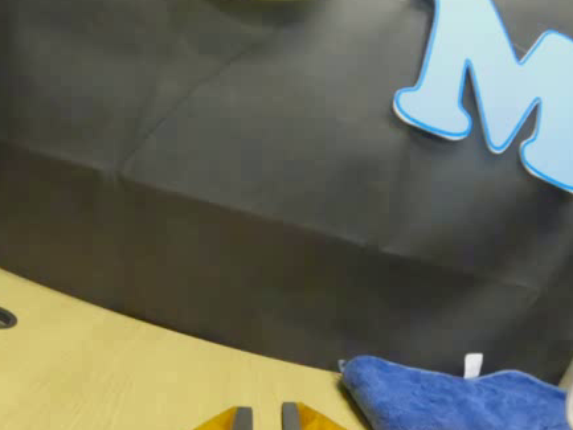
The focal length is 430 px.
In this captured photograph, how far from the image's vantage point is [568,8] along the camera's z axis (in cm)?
62.0

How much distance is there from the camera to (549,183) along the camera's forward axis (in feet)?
1.931

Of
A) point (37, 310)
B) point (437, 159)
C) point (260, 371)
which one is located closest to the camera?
point (37, 310)

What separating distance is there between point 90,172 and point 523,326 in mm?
679

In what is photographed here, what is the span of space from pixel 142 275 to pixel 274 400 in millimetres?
231

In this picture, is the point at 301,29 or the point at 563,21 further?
the point at 563,21

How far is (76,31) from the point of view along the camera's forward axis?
0.451m

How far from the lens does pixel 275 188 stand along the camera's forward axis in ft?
1.676

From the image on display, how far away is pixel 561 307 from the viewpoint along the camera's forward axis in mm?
596

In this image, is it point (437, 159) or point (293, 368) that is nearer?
point (293, 368)

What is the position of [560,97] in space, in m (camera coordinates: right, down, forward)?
(0.473, -0.231, 0.593)

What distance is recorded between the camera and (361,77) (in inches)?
20.95

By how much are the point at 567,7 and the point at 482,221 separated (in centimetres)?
57.3

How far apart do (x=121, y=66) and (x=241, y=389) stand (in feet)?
1.473

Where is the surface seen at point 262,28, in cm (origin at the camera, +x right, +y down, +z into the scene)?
(-2.8, -27.8, 50.5)

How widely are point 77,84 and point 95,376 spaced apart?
15.15 inches

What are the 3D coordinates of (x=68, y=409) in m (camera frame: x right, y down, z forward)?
(-0.158, 0.161, 0.249)

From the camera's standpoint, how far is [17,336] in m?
0.328

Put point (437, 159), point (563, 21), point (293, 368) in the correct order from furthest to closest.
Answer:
1. point (563, 21)
2. point (437, 159)
3. point (293, 368)

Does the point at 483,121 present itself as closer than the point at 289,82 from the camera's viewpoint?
No

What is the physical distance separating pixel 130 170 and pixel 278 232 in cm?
19.8

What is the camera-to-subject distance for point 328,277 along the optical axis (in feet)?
1.729

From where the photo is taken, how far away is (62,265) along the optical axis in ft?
1.558
